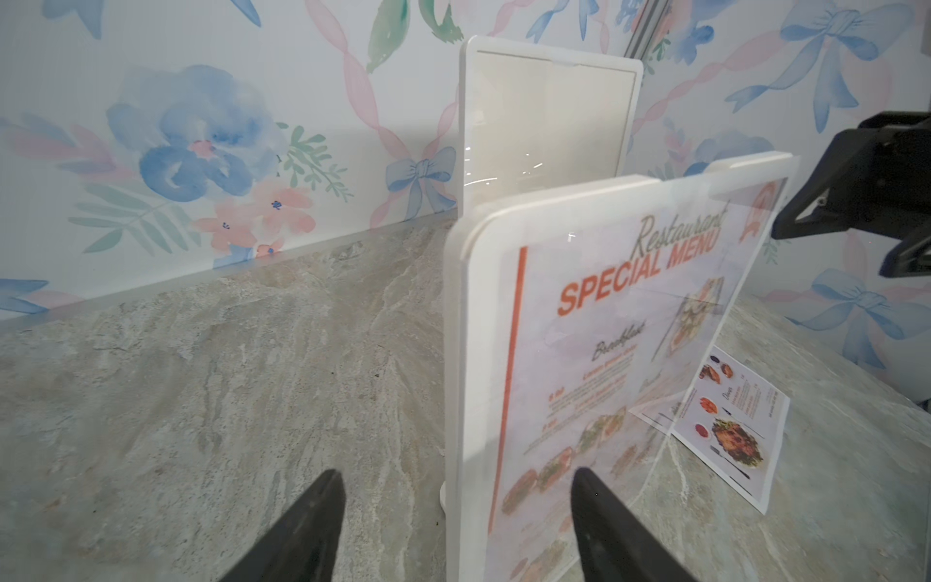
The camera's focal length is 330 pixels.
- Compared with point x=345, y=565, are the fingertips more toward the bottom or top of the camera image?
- Top.
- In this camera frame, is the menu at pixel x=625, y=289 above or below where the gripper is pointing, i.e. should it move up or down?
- Up.
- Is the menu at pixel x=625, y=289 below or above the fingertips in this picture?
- Above.
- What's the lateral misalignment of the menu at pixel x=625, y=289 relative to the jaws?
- Right by 64 millimeters.
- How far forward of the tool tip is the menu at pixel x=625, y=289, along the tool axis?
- 50 millimeters.
